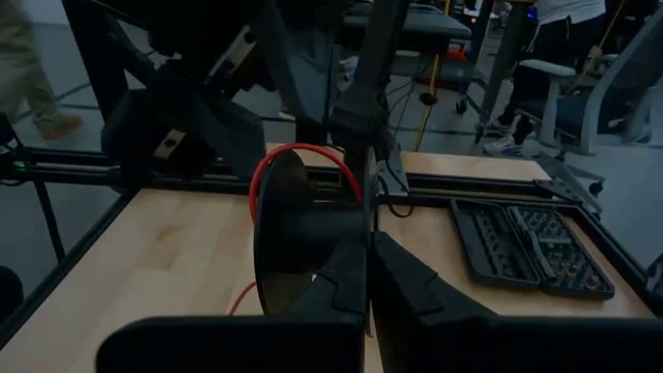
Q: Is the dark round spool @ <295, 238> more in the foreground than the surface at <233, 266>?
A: yes
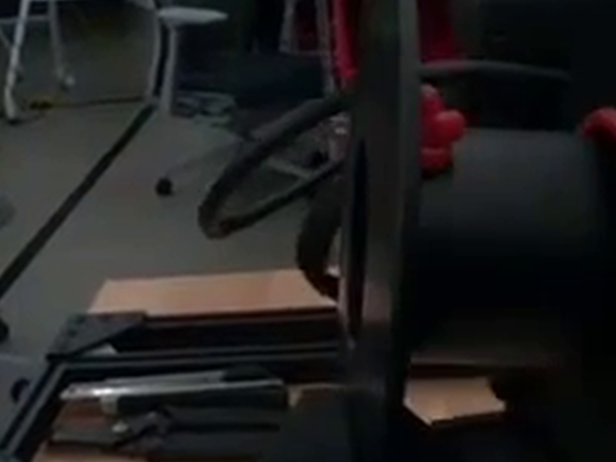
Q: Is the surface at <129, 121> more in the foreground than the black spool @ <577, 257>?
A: no
